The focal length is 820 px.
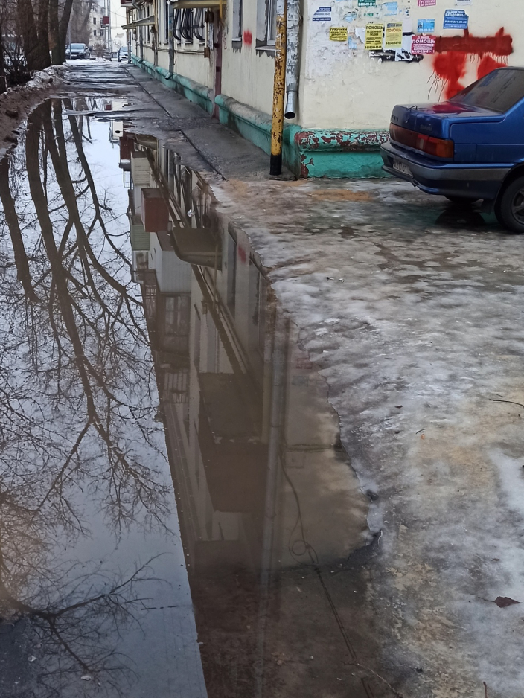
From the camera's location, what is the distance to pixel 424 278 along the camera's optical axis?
22.0 feet

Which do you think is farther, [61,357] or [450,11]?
[450,11]

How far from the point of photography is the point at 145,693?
2.60 metres

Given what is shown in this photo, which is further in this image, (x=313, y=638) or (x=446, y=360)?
(x=446, y=360)

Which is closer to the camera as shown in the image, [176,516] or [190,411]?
[176,516]

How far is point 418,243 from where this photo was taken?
785 centimetres

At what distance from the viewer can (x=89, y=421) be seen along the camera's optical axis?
433 cm

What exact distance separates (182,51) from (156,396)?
71.3 ft

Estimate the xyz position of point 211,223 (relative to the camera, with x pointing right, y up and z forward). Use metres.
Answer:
(-0.56, 1.37, 8.84)

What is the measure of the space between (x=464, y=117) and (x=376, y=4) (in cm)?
332

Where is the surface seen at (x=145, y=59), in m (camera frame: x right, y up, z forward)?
(-6.53, 16.26, 44.96)

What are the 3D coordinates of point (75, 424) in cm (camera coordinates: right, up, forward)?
(-98, -40, 428)

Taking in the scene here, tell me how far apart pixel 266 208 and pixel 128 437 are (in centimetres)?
555

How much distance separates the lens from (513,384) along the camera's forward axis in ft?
15.6

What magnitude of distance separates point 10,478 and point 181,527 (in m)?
0.89

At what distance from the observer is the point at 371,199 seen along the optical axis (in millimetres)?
9928

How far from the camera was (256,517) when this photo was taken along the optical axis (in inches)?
141

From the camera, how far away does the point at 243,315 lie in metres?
6.03

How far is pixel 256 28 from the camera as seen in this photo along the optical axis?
13.5 metres

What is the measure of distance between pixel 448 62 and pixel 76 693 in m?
9.86

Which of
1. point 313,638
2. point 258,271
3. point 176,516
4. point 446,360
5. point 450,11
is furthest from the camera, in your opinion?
point 450,11

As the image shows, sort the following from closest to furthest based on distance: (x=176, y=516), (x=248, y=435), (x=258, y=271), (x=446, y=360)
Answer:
(x=176, y=516), (x=248, y=435), (x=446, y=360), (x=258, y=271)

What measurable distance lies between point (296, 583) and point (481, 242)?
551cm
